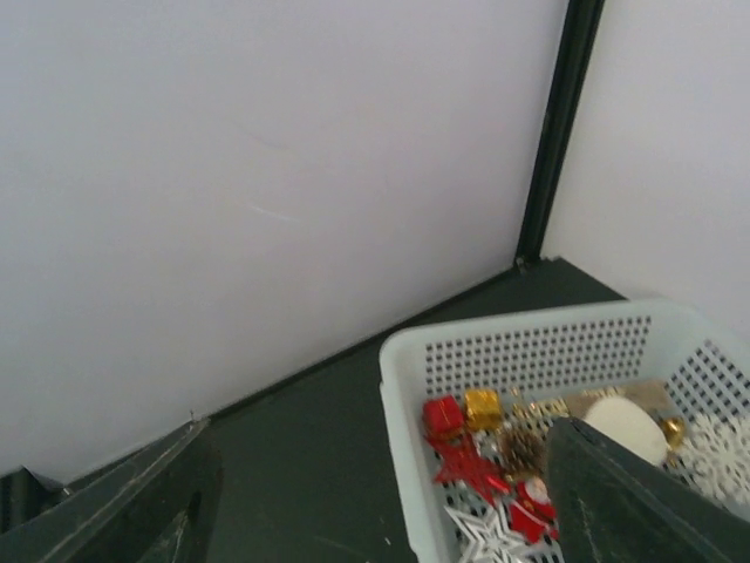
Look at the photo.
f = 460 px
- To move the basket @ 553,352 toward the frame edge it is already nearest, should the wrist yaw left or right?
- Left.
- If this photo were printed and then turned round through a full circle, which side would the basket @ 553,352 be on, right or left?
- Right.
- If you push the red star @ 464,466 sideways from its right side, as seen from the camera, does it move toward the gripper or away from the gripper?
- Toward the gripper.
